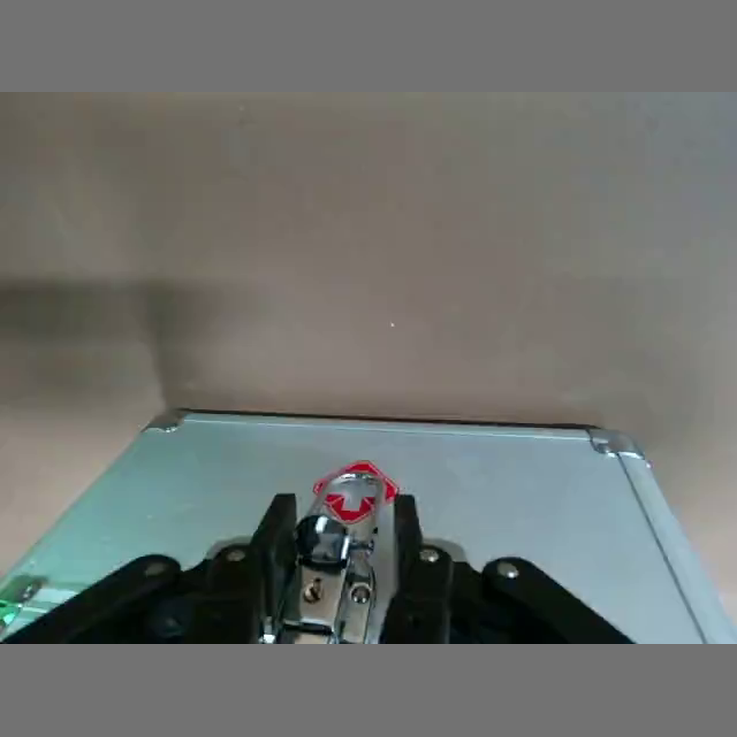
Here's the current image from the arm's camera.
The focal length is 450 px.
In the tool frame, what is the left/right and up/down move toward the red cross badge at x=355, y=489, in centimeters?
right by 0.2, up by 0.6
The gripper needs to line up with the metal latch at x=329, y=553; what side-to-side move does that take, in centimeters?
left by 0.4
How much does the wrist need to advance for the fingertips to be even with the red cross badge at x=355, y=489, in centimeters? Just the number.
1.2
